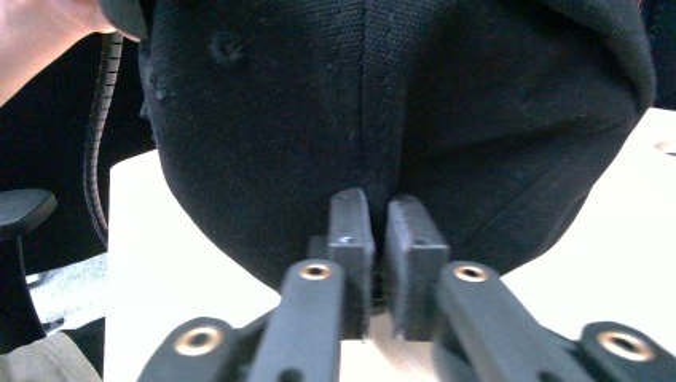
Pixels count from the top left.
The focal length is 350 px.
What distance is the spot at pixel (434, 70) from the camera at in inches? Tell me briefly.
Somewhere near 3.5 in.
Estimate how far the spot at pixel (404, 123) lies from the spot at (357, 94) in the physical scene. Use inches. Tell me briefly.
Just about 0.6 in.
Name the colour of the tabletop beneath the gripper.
The tabletop is white.
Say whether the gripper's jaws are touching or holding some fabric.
Yes, the gripper's jaws are pinching the fabric.
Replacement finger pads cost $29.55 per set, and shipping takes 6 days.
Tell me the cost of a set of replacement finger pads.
A set of replacement finger pads costs $29.55.
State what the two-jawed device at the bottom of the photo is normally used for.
Grasping and holding objects.
